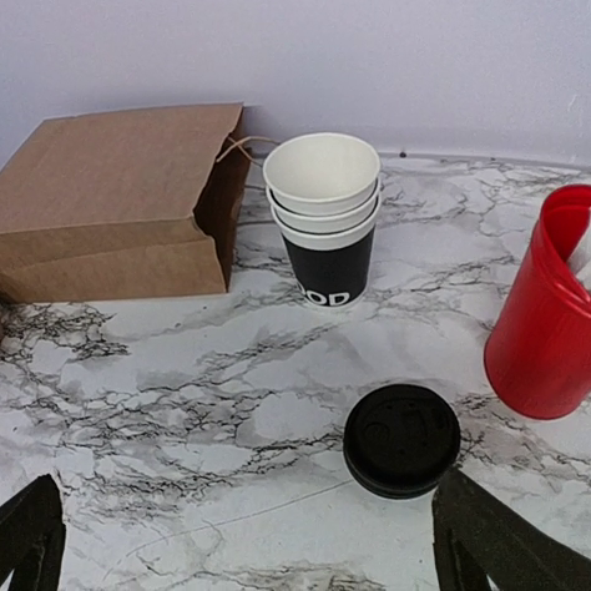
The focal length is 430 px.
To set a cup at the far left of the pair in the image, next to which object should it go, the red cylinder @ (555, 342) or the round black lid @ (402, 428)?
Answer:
the round black lid
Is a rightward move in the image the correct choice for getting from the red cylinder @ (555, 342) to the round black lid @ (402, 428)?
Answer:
no
